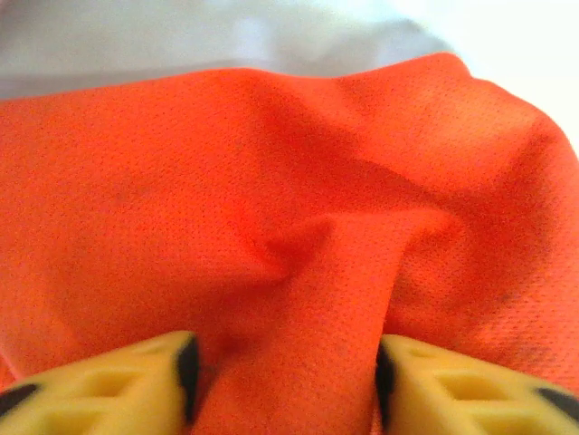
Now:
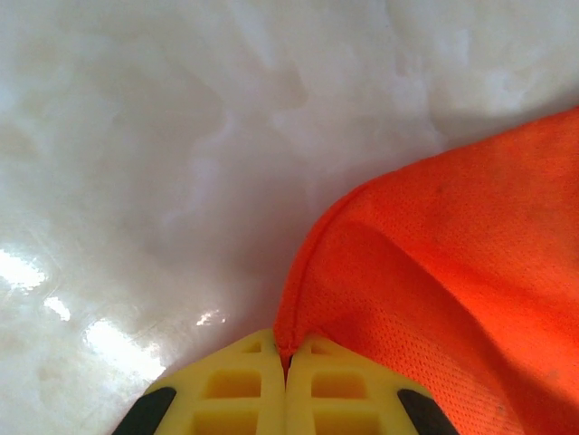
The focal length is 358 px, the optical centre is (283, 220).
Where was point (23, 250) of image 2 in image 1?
out of view
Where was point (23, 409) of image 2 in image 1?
out of view
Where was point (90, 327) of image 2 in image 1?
out of view
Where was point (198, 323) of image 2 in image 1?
out of view
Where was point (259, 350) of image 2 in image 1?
on the gripper
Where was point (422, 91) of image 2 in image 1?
out of view
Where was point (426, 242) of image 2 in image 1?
out of view
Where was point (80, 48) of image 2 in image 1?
out of view
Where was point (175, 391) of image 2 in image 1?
on the gripper
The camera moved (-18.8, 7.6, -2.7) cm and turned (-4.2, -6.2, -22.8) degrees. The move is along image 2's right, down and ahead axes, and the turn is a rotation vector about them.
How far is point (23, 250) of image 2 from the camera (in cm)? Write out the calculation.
In image 1: out of view, so can't triangulate
Estimated depth ~ 9.8 cm
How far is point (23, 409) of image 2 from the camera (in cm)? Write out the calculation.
In image 1: out of view, so can't triangulate
Estimated depth ~ 10.7 cm
